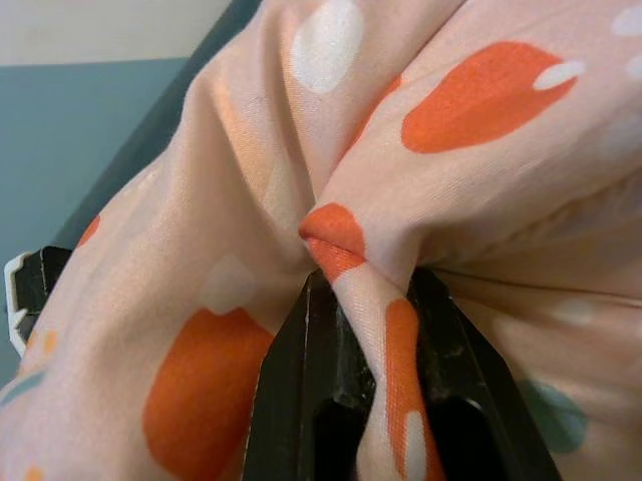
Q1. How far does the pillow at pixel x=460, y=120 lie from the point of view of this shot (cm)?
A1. 6.7 centimetres.

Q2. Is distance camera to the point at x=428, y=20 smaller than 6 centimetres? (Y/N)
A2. N

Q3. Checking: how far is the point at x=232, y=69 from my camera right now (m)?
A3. Estimated at 0.097 metres.

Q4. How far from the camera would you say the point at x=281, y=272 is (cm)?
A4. It's about 8.9 centimetres away.

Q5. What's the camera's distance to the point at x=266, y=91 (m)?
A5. The depth is 0.091 metres.

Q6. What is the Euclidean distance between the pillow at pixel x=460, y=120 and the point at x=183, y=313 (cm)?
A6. They're about 5.9 centimetres apart.

